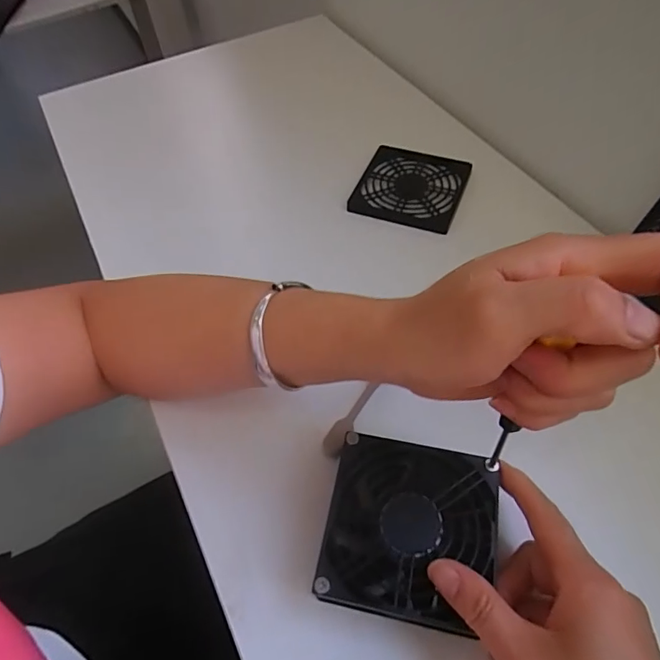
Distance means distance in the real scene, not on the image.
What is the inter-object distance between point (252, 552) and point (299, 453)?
0.07m

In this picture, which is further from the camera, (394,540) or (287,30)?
(287,30)

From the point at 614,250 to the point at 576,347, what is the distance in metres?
0.04

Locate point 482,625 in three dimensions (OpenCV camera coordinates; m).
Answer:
(0.070, 0.136, 0.219)

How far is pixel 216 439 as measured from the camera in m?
0.33

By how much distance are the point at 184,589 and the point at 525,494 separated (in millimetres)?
350

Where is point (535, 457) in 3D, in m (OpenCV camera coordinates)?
(0.136, 0.085, 0.319)

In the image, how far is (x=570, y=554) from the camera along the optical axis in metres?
0.22

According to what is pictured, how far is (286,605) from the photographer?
27.0cm

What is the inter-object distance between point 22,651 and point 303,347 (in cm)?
20.8

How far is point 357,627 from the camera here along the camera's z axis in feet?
0.86

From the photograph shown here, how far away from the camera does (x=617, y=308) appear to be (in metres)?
0.16

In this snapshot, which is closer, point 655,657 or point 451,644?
point 655,657

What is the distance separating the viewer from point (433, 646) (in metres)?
0.26

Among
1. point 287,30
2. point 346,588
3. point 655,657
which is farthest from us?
point 287,30

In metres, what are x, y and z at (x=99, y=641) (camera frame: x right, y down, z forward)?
(-0.205, 0.277, 0.421)

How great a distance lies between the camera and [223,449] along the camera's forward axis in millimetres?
325

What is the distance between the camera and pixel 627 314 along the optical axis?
0.520 ft

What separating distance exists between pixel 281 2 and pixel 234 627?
1530 mm

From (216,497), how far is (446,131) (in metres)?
0.71

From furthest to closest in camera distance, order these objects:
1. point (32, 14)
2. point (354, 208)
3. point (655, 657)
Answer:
point (32, 14) → point (354, 208) → point (655, 657)

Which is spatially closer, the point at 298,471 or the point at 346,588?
the point at 346,588

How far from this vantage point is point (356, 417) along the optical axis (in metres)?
0.32
